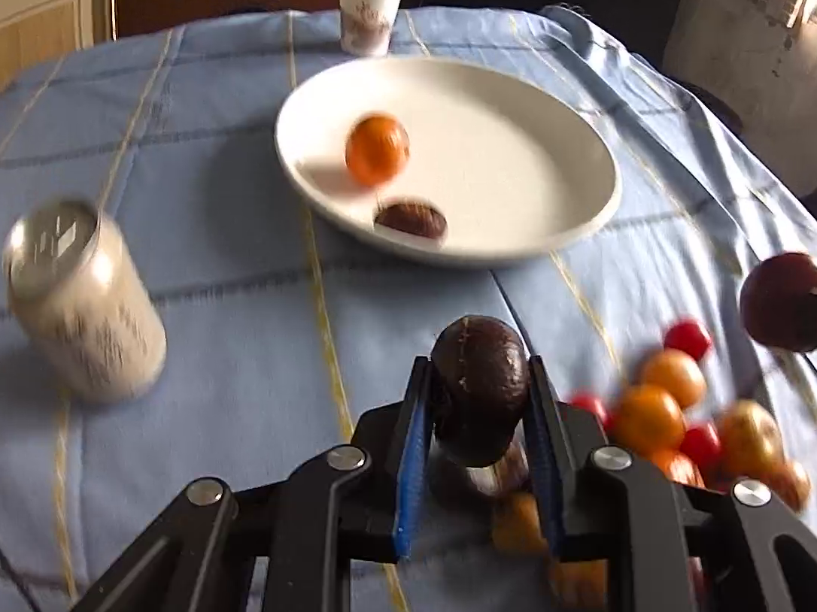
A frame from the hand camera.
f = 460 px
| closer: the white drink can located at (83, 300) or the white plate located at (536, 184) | white drink can |
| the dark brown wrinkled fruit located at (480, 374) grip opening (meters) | 0.023 |
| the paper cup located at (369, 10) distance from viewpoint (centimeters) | 42.1 |
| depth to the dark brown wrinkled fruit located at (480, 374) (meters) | 0.105 |
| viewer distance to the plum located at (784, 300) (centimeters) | 13.1 |
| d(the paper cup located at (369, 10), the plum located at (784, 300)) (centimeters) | 45.2 |
